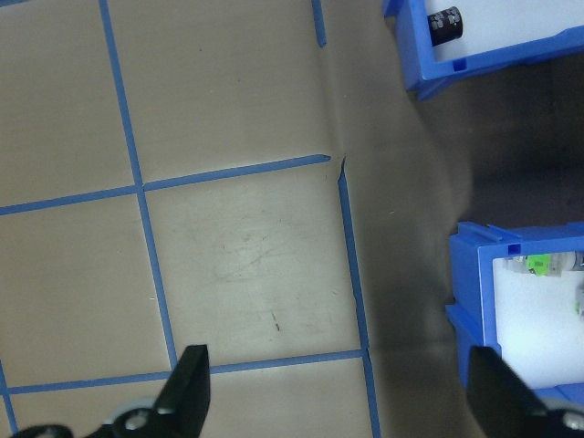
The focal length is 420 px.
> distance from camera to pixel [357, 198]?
Roughly 489 mm.
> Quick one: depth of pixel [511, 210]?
It's about 475 mm away.
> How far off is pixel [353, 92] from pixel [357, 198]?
Roughly 120 mm in a straight line.
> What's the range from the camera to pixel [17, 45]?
Maybe 505 mm.
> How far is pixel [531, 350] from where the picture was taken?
I'd estimate 464 mm.
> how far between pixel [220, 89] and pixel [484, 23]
Approximately 295 mm.
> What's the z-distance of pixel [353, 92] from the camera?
476 mm.
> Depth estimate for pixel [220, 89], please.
489 mm from the camera.
